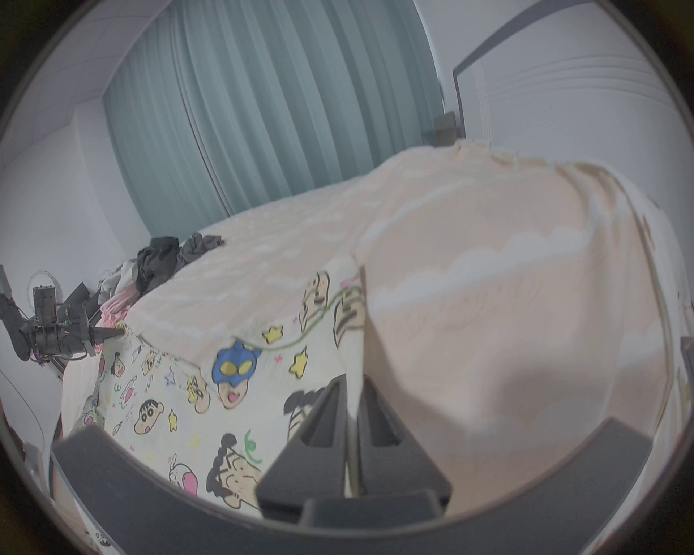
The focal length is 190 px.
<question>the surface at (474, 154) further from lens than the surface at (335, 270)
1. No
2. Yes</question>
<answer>2. Yes</answer>
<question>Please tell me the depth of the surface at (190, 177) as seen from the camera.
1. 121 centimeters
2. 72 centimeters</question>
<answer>1. 121 centimeters</answer>
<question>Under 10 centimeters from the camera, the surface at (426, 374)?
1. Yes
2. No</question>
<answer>1. Yes</answer>
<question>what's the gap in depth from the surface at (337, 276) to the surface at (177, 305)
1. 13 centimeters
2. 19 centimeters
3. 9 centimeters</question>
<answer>2. 19 centimeters</answer>
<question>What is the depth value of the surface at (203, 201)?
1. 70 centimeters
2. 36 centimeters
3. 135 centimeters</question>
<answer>3. 135 centimeters</answer>
